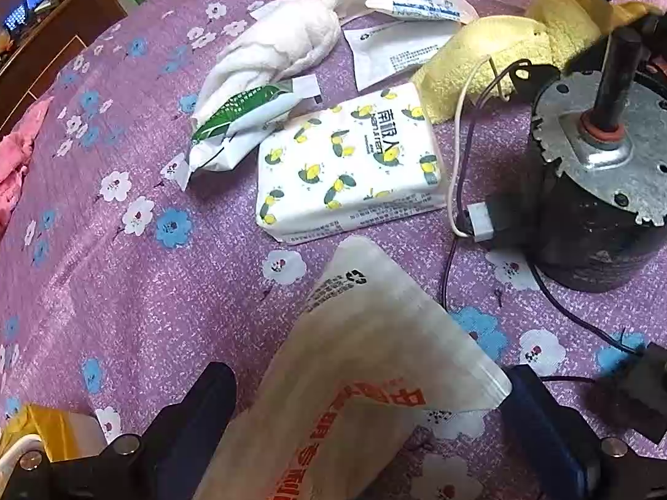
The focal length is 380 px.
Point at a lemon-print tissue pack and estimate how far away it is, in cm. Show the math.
Position in the image: (354, 164)
Opposite edges: (258, 187), (436, 142)
Size in the image = sqrt((436 - 258)^2 + (187 - 142)^2) = 184 px
Physical size ≈ 7.0 cm
Distance = focal length * physical size / size in the image = 380 * 7.0 / 184 = 14.5 cm
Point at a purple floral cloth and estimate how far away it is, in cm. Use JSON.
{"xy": [126, 280], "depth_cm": 16.5}
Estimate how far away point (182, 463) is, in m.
0.071
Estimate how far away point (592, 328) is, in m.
0.113
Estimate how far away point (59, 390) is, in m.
0.153
